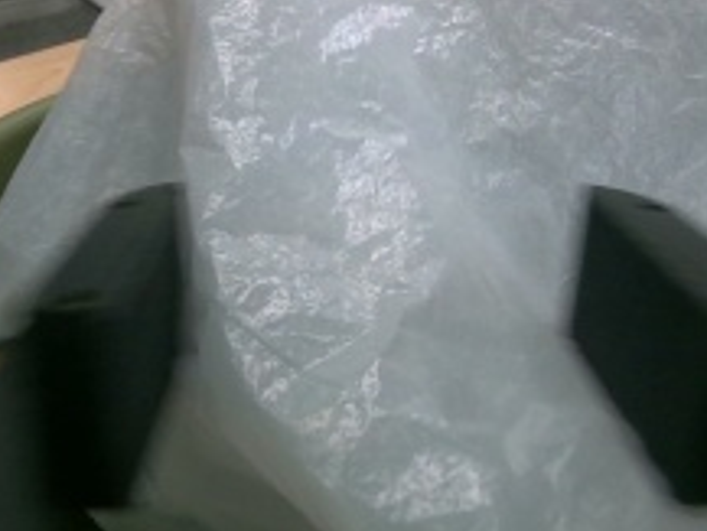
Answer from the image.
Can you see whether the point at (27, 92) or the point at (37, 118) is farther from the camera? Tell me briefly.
The point at (27, 92), I'd say.

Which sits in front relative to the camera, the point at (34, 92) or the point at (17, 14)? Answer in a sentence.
The point at (34, 92) sits closer.

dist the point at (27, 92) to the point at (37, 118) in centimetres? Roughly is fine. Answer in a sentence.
They're about 37 centimetres apart.

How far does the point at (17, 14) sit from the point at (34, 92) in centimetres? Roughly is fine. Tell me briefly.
Estimated: 145 centimetres.

